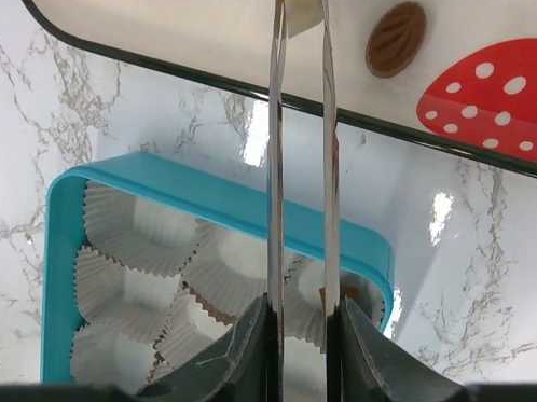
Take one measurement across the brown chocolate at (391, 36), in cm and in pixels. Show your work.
True size: about 2.4 cm
Endpoints: (374, 27), (417, 51)
Size in the image = sqrt((417 - 374)^2 + (51 - 27)^2) = 49 px
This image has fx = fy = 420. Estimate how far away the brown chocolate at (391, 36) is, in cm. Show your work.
Depth = focal length * true size / size in the image = 420 * 2.4 / 49 = 20.6 cm
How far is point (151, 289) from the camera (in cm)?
28.8
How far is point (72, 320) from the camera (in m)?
0.275
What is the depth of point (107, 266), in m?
0.282
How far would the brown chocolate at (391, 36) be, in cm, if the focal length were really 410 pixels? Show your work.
Depth = focal length * true size / size in the image = 410 * 2.4 / 49 = 20.1 cm
